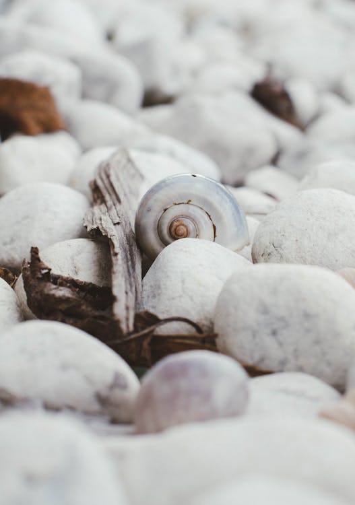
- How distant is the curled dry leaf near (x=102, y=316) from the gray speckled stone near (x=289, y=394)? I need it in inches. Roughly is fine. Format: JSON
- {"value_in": 2}
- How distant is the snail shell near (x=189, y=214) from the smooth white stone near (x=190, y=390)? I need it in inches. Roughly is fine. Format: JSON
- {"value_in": 4}
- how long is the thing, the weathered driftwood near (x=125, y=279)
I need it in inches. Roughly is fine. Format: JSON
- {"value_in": 2}
